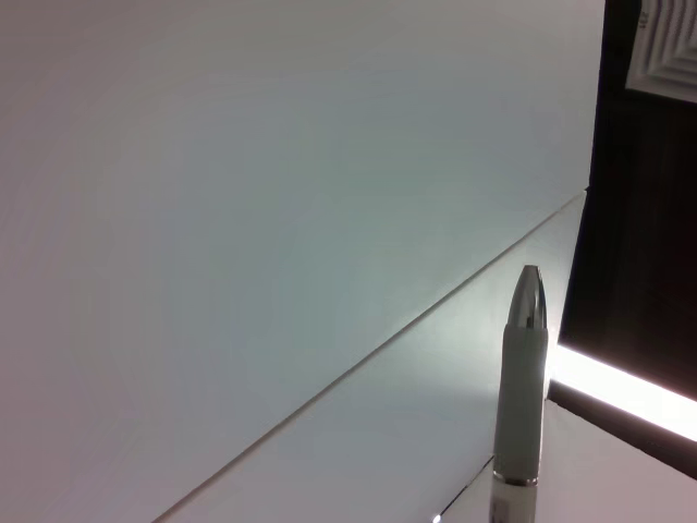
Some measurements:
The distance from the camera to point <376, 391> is 67.8cm.
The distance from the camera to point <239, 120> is 42.0cm.
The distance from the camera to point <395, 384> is 70.6cm.
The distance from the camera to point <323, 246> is 52.8cm.
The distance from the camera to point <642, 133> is 253.3cm.
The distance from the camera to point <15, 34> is 31.8cm.
